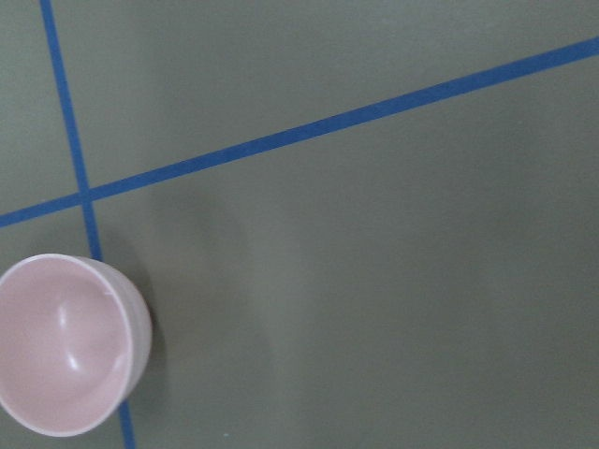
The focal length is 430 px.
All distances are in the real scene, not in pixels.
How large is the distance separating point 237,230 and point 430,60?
0.170 metres

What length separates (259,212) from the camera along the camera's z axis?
302 mm

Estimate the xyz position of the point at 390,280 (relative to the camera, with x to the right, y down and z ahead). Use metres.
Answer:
(0.060, 0.037, 0.282)

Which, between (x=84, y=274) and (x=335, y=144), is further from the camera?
(x=84, y=274)

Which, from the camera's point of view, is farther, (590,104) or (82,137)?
(82,137)

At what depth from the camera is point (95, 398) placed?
30.6cm

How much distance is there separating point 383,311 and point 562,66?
0.184 m

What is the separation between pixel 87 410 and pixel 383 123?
11.00 inches

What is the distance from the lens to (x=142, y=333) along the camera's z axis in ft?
0.967

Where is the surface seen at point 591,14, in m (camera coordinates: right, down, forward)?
(0.169, -0.121, 0.248)

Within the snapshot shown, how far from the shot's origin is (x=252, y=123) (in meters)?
0.301

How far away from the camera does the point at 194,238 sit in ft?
1.030

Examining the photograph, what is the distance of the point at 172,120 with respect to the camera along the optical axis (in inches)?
12.40

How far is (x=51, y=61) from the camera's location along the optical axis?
1.110 ft

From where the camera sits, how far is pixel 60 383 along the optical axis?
0.314 meters

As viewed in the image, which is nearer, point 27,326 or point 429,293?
point 429,293

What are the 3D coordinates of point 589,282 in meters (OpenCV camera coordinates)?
(0.171, 0.035, 0.254)

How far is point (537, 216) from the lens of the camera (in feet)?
0.851

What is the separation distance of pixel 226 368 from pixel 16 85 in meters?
0.280

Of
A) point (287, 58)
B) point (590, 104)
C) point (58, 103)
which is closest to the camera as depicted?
point (590, 104)

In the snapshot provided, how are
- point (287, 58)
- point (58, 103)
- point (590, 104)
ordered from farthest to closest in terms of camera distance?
point (58, 103) → point (287, 58) → point (590, 104)

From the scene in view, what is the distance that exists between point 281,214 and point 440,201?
4.14 inches

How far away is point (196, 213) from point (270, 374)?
4.98 inches
